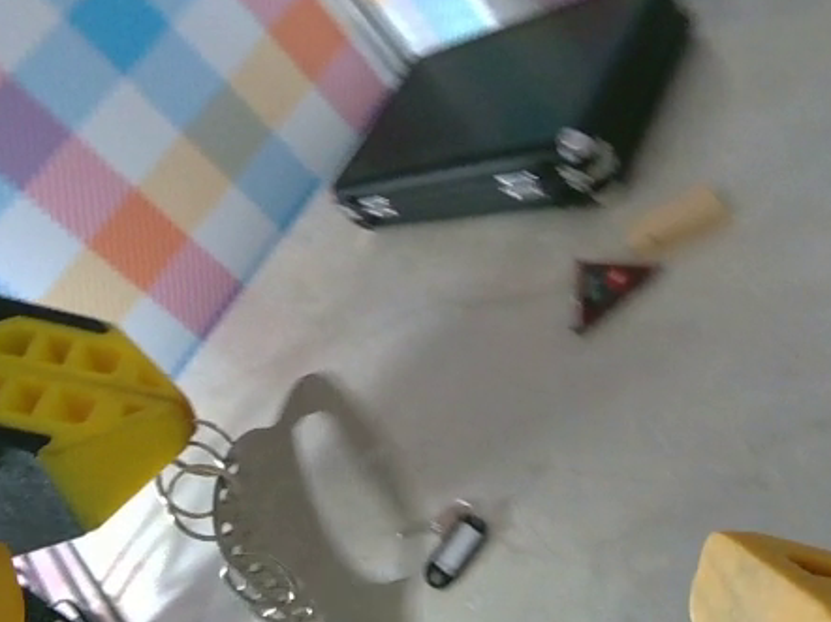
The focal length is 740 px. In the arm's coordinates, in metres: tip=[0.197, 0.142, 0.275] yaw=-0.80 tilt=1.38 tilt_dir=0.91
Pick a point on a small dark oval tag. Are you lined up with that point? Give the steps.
Small dark oval tag: pixel (454, 547)
Spot straight below the gripper: below the picture
Offset right in the picture ≈ -0.139 m
Offset up in the picture ≈ 0.192 m
Picture right, in the arm's axes = (cos(yaw), sin(yaw)) = (cos(-0.80), sin(-0.80)) = (0.697, -0.717)
Picture up, in the arm's axes = (-sin(yaw), cos(yaw)) = (0.717, 0.697)
Move = offset right × picture right + offset up × picture up = -0.139 × (0.697, -0.717) + 0.192 × (0.717, 0.697) = (0.041, 0.233) m
Target = tip + move = (0.197, 0.142) + (0.041, 0.233) = (0.238, 0.375) m
Distance to move = √(0.041² + 0.233²) = 0.237 m
Lined up (within 0.02 m)? 0.237 ≥ 0.02, so no
